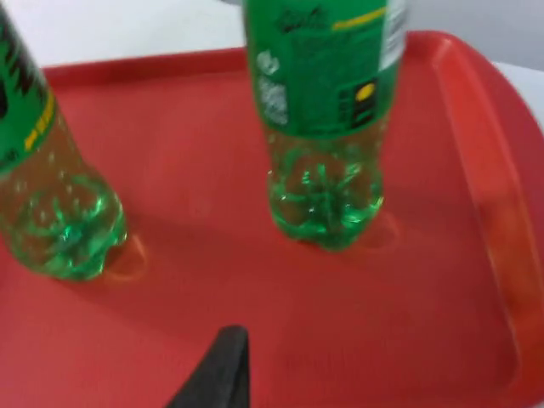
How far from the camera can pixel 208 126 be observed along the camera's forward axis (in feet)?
1.153

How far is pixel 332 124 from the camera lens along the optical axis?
0.208 m

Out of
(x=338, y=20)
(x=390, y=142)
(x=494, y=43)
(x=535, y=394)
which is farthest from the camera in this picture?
(x=494, y=43)

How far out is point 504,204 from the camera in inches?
10.80

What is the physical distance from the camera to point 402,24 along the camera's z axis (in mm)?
184

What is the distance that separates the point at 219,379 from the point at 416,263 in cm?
20.7

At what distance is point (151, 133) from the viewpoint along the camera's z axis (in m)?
0.353

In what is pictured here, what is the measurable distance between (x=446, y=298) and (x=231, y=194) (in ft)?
0.449

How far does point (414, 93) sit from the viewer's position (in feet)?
1.133

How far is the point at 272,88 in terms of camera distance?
0.658 feet

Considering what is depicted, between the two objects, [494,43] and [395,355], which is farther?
[494,43]

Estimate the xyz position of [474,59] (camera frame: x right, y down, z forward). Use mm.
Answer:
(128, -100, 329)

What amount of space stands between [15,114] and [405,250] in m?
0.198

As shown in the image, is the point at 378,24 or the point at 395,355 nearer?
the point at 378,24

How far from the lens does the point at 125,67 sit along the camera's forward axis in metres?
0.381

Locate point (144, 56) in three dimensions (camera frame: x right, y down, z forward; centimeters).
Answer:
(-9.3, -11.9, 38.3)

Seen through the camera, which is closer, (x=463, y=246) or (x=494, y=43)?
(x=463, y=246)

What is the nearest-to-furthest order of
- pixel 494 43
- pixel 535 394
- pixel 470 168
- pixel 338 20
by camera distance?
1. pixel 338 20
2. pixel 535 394
3. pixel 470 168
4. pixel 494 43

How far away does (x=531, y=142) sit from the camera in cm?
28.1

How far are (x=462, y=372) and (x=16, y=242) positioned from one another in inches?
8.78

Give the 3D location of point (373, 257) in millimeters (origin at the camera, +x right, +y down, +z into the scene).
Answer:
(56, 21, 283)

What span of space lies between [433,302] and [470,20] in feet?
0.742

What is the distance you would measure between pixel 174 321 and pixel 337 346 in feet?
0.283
